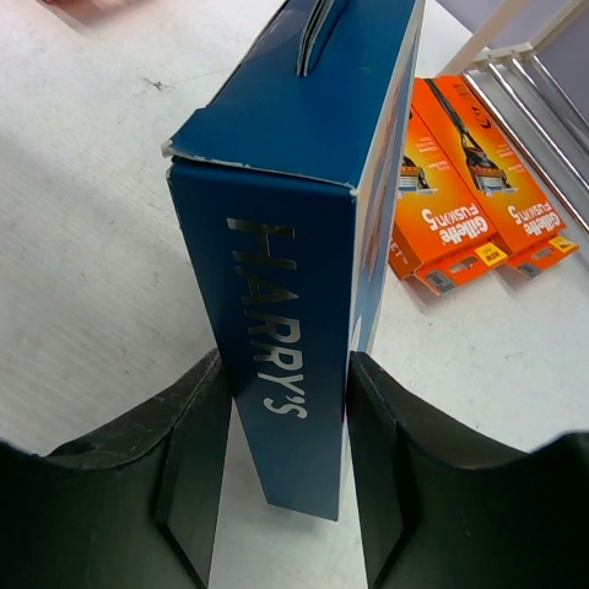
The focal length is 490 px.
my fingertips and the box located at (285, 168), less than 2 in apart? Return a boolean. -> false
